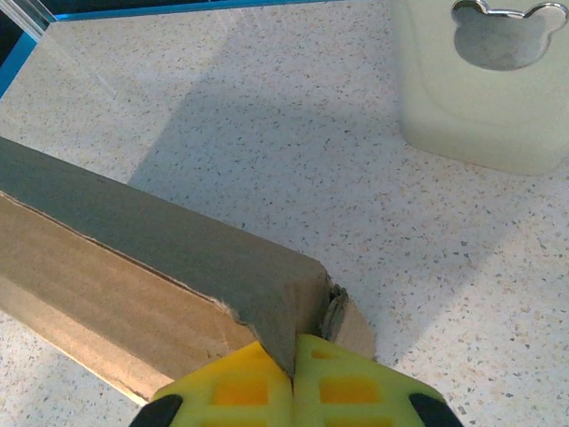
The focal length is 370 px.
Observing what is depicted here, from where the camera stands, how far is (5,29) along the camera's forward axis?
56.9cm

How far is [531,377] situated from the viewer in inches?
8.24

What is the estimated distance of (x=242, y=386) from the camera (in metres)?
0.07

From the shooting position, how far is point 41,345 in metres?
0.32

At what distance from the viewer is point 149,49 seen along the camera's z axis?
0.46 meters

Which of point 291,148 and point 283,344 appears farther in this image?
point 291,148

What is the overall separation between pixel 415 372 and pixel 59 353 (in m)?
0.29

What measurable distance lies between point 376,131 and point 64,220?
259 millimetres

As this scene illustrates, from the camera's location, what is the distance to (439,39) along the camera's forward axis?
0.619 ft

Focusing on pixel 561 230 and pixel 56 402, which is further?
pixel 56 402

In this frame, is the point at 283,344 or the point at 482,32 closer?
the point at 283,344

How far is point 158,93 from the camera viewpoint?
0.41 metres

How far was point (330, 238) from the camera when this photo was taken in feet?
0.93

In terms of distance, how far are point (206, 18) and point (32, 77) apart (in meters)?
0.27

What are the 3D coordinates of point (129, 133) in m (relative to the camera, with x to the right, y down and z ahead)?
(-0.170, -0.088, 0.402)

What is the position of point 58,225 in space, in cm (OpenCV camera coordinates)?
(-6.4, 0.3, 10.3)

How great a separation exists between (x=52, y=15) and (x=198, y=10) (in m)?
0.28
